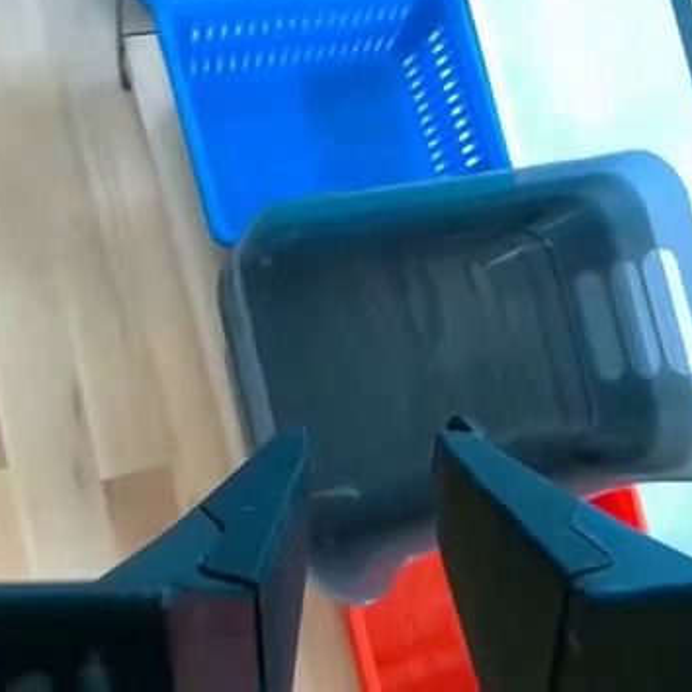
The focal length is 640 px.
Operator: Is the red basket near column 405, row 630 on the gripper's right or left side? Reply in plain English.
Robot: My answer: right.
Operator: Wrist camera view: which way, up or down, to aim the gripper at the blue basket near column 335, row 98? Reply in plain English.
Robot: Move up in the image.
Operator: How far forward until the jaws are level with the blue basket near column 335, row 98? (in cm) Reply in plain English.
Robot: 33.2 cm along the approach axis.
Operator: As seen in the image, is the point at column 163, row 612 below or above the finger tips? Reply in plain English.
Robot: In the image, the point at column 163, row 612 is below the finger tips.
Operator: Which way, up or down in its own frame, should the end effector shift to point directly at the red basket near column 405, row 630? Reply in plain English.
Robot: You'd move down.
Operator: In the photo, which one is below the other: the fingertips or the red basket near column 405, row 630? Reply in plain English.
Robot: In the photo, the red basket near column 405, row 630 is below the fingertips.
